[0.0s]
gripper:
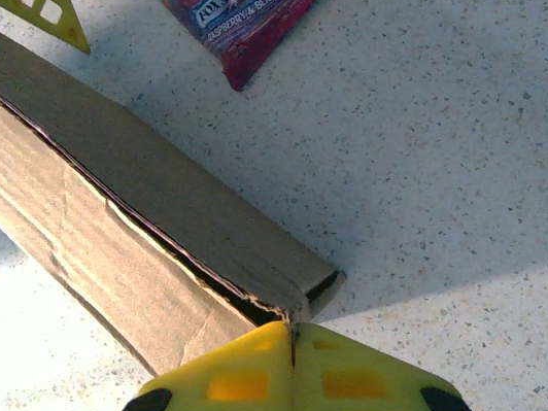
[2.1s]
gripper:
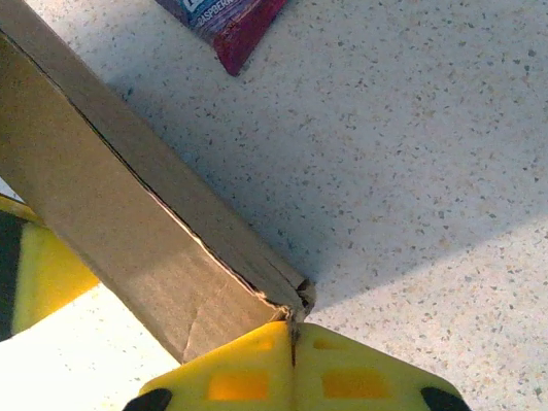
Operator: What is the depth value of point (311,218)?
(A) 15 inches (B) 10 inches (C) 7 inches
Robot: (B) 10 inches
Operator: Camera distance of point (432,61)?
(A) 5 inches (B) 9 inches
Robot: (B) 9 inches
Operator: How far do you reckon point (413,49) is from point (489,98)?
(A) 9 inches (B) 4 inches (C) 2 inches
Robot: (C) 2 inches
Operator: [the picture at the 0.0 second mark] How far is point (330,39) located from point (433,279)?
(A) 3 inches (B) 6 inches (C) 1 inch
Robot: (B) 6 inches
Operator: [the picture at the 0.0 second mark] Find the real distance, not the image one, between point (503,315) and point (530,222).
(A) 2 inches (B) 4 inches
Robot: (A) 2 inches
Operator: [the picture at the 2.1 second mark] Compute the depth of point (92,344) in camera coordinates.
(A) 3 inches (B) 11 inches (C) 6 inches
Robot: (B) 11 inches
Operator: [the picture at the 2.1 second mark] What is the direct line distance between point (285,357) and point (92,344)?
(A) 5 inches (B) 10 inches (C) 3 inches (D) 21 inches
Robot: (B) 10 inches
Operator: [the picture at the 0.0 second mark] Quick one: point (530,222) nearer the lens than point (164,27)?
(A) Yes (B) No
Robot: (A) Yes
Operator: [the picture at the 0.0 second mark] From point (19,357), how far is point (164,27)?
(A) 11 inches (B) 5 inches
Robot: (A) 11 inches
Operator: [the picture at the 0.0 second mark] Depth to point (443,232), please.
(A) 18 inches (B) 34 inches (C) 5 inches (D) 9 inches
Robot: (D) 9 inches
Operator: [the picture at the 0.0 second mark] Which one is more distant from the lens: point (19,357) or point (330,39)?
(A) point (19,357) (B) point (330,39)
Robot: (A) point (19,357)
